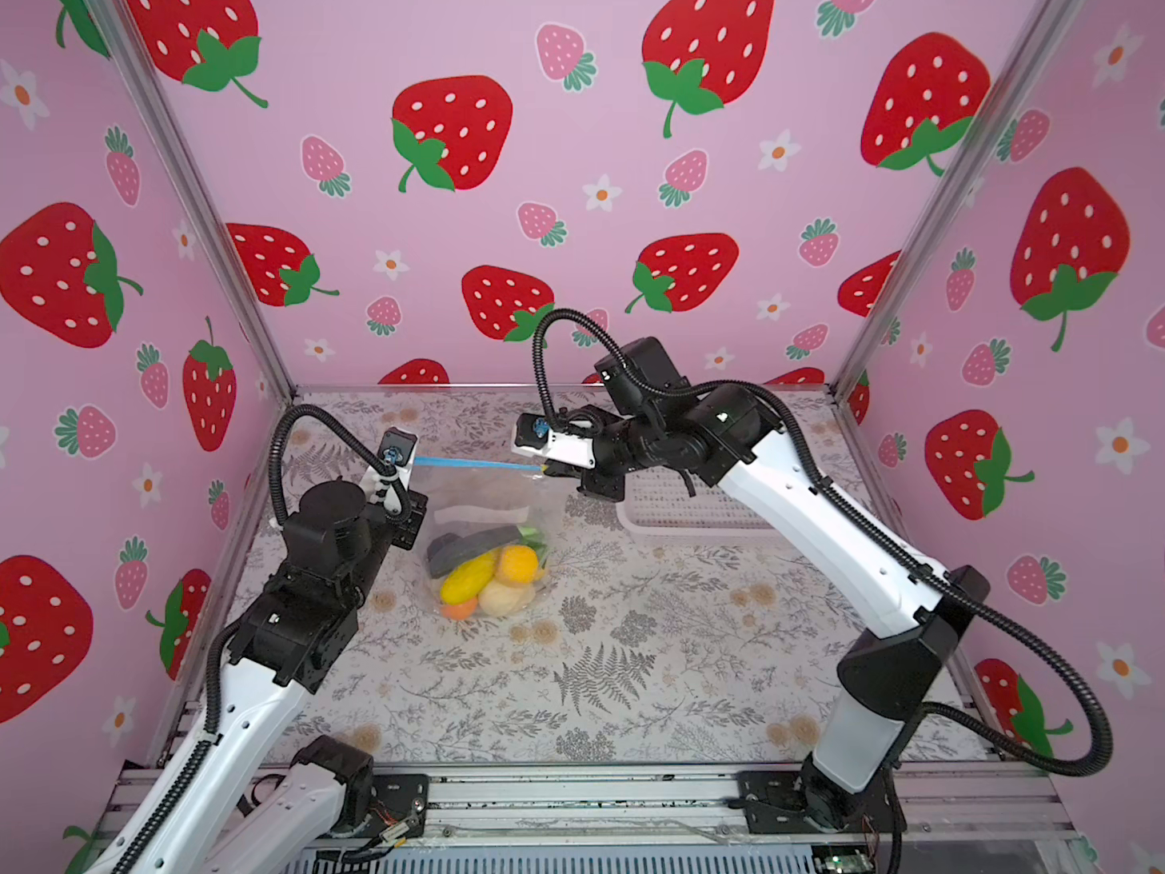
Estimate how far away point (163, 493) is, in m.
0.863
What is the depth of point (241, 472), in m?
1.153
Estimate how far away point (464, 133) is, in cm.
88.8
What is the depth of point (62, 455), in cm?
69.2
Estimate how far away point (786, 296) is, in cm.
111.2
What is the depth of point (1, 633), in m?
0.617
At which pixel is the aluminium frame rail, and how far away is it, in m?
(486, 830), 0.743 m
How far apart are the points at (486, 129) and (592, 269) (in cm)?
30.2
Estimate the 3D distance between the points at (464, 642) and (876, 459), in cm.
88.1
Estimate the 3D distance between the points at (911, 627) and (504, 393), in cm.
90.2
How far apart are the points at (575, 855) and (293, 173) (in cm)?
105.0
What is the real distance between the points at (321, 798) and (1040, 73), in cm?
126.8
